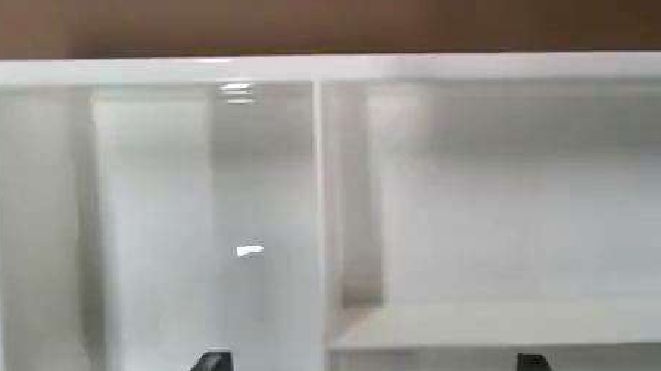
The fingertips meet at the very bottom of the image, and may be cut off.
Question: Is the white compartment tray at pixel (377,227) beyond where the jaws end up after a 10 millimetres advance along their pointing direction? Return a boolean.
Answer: True

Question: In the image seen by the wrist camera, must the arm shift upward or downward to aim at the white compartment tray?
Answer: Up

